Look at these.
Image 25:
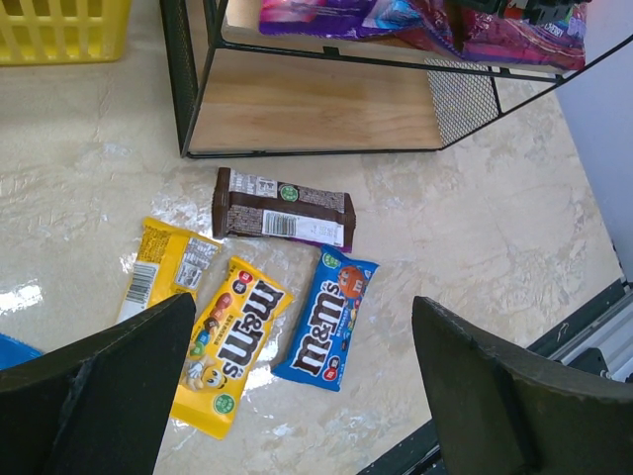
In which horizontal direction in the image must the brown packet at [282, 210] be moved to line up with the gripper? Right
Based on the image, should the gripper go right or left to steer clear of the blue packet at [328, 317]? Left
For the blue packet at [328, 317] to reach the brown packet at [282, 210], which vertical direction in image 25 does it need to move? Up
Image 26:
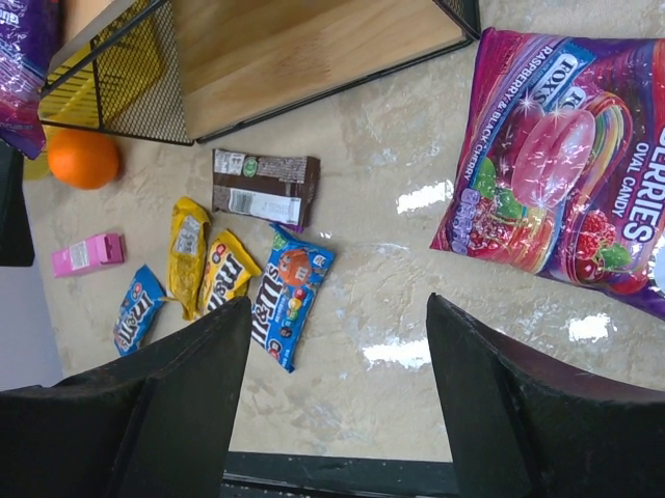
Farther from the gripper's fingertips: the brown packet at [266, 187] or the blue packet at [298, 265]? The brown packet
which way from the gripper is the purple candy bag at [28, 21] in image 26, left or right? Left
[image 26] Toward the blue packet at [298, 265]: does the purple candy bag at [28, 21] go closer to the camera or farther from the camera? Farther
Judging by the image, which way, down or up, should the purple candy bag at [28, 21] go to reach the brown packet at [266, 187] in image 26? Down
